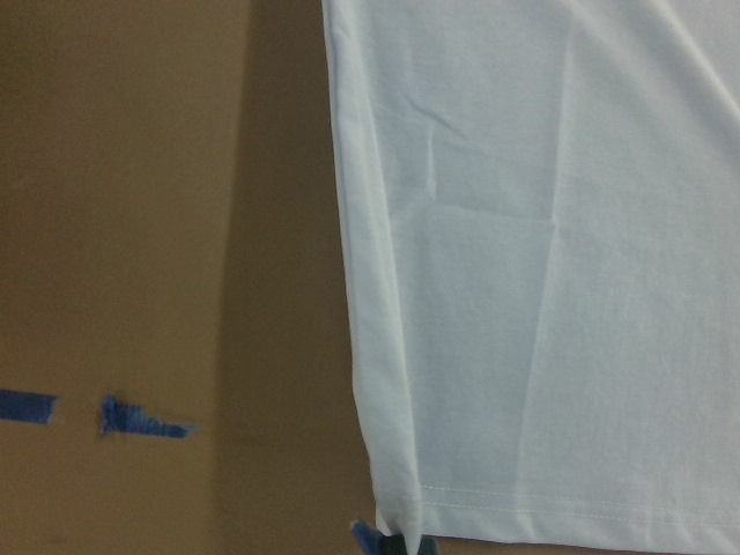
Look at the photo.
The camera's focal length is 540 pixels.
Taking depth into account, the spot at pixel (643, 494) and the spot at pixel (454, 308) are thirteen centimetres apart.
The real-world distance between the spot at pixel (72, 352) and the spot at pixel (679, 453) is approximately twenty-seven centimetres.
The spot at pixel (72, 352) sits nineteen centimetres from the camera.
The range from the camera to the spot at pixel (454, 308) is twenty-three centimetres.
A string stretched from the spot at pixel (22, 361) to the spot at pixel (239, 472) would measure nine centimetres.
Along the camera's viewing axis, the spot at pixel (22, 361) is nineteen centimetres out.
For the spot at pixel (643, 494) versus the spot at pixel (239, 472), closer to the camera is the spot at pixel (239, 472).
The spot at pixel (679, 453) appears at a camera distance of twenty-five centimetres.
